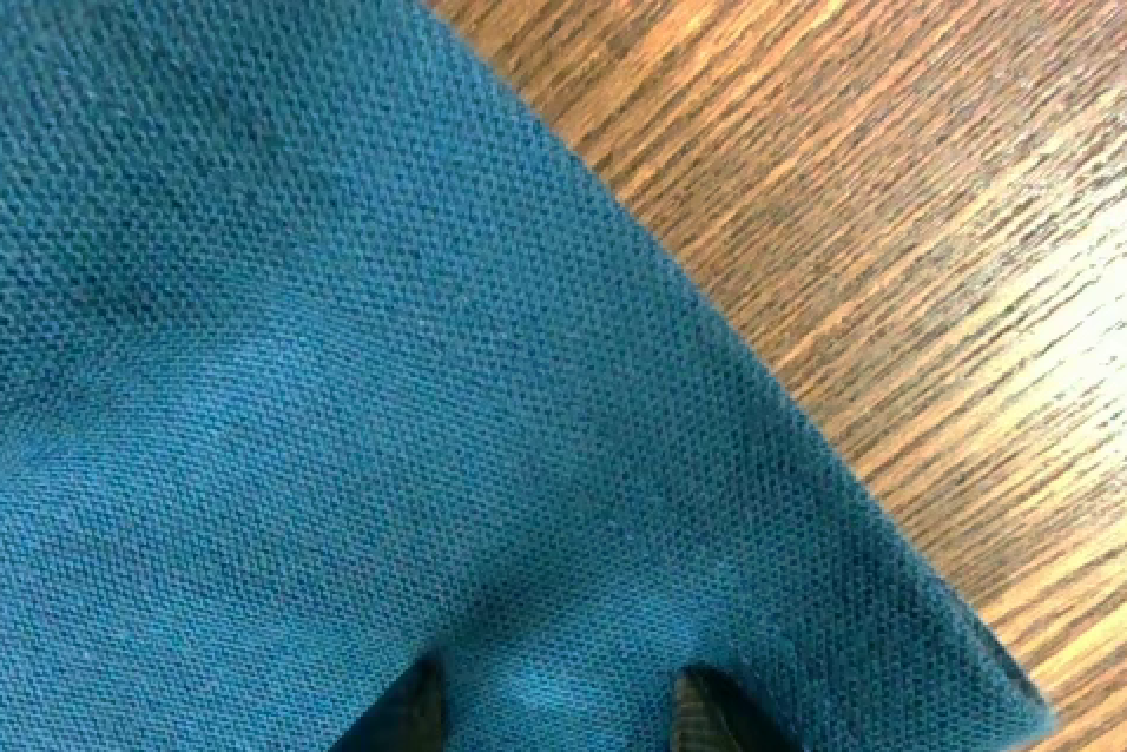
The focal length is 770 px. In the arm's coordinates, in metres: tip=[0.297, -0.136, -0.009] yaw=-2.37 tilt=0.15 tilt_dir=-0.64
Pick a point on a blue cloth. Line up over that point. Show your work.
Blue cloth: at (307, 411)
Spot straight below the gripper: (578, 702)
Error right in the picture ≈ -0.031 m
Error up in the picture ≈ 0.037 m
Picture right, in the arm's axes = (cos(yaw), sin(yaw)) = (cos(-2.37), sin(-2.37)) = (-0.717, -0.697)
Picture up, in the arm's axes = (-sin(yaw), cos(yaw)) = (0.697, -0.717)
Move = error right × picture right + error up × picture up = -0.031 × (-0.717, -0.697) + 0.037 × (0.697, -0.717) = (0.048, -0.005) m
Goal = tip + move = (0.297, -0.136) + (0.048, -0.005) = (0.345, -0.141) m
Length of the move = √(0.048² + (-0.005)²) = 0.048 m
Already lined up (within 0.02 m)? 0.048 ≥ 0.02, so no
